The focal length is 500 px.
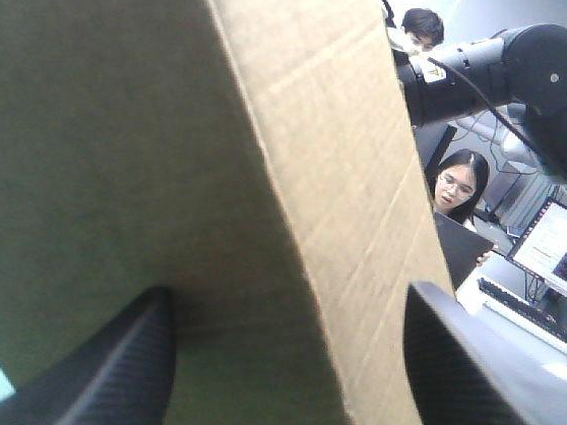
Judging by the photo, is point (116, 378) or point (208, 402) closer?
point (116, 378)

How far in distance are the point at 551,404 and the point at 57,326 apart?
11.3 centimetres

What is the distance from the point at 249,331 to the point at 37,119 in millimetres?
66

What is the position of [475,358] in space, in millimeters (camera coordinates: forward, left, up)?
(84, -31, -24)

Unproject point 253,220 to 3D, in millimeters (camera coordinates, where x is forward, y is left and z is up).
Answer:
(104, 6, -2)

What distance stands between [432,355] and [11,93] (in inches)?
4.04

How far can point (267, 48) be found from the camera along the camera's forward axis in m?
0.106

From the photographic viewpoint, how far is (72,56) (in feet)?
0.329

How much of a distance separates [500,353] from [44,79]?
10.1 centimetres

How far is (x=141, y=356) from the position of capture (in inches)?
3.81

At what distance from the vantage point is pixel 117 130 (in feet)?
0.342

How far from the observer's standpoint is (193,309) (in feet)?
0.386

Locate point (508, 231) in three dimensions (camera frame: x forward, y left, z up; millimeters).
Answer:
(2814, -1251, -103)

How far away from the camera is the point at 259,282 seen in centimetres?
11.0

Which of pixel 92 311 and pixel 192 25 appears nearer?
pixel 192 25

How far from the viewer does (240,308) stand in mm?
114

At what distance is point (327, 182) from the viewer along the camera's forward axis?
125 millimetres

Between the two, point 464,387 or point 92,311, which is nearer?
point 464,387

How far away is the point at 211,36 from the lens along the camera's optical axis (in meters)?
0.091
